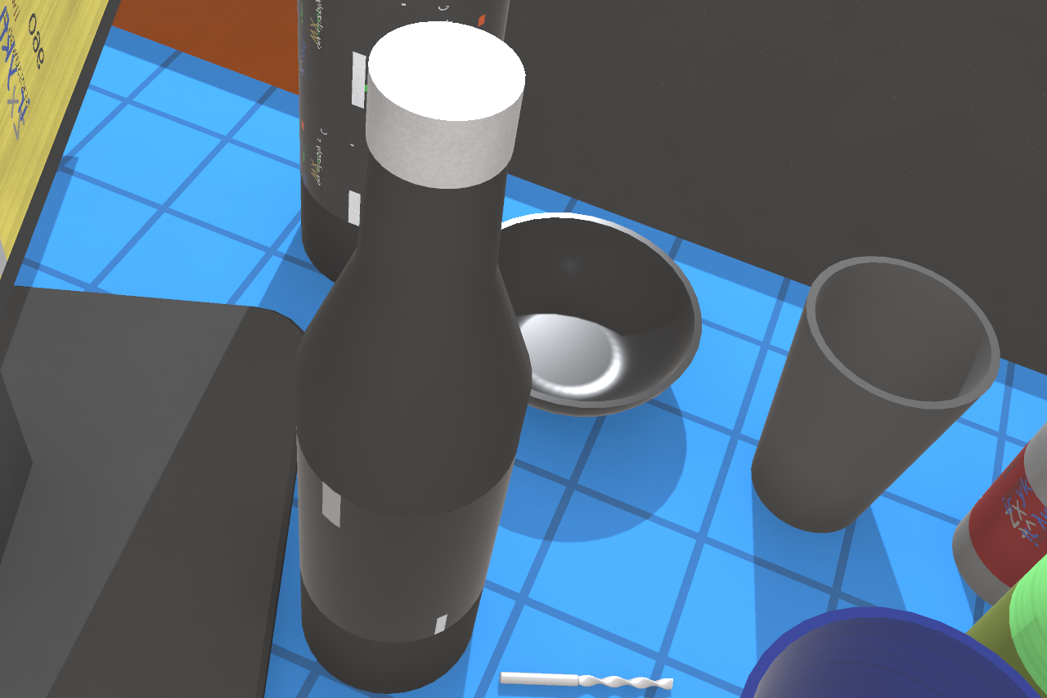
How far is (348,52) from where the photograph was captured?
391 mm

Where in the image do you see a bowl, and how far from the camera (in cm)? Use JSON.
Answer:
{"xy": [596, 312], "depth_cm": 49.0}

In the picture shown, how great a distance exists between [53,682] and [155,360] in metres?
0.13

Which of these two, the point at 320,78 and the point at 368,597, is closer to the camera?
the point at 368,597

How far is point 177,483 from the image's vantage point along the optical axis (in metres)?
0.40

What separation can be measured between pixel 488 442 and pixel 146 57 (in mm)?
374

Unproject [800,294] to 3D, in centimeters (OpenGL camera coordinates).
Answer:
(12.6, 2.5, -52.0)

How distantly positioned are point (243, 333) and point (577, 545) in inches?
6.09

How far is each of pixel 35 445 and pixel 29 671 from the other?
0.281 feet

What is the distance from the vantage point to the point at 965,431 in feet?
1.58

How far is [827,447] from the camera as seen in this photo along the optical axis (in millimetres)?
393

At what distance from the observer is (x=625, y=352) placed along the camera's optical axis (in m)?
0.48

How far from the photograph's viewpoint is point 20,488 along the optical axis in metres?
0.39

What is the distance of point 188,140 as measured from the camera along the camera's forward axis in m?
0.53

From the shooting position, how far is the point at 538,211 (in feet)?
1.74

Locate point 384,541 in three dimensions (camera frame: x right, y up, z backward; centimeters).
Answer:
(-3.6, -5.0, -29.7)

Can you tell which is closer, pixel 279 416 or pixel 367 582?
pixel 367 582

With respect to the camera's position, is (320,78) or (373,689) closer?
(373,689)
